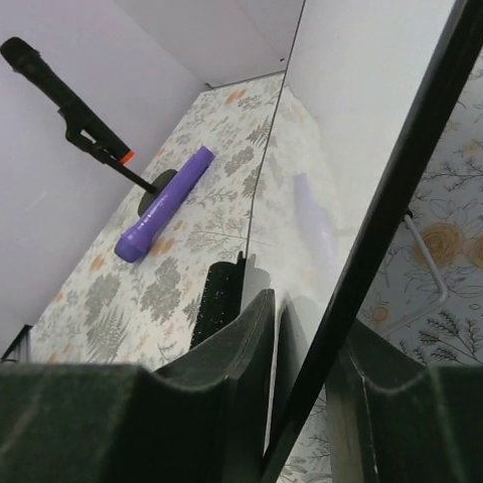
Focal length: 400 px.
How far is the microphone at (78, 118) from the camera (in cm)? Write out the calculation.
True span ≈ 5.2 cm
Endpoints: (66, 130), (89, 108)
Span in pixels = √((89 - 66)² + (130 - 108)²) = 32 px
Depth = focal length × true span / span in pixels = 400 × 5.2 / 32 = 65.0 cm
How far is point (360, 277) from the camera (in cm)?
7.9
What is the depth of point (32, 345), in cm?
83.5
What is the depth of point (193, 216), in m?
0.617
